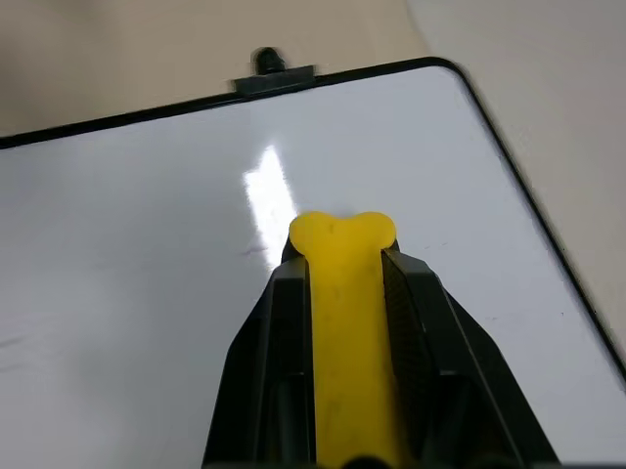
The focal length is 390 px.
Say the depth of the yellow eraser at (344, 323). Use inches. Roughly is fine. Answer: About 4 in from the camera.
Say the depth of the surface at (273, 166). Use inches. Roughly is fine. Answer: About 5 in from the camera.
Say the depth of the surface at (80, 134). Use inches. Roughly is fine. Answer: About 5 in from the camera.
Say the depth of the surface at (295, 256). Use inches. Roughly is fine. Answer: About 4 in from the camera.
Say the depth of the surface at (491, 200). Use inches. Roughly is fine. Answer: About 5 in from the camera.
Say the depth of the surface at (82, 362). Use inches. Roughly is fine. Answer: About 4 in from the camera.
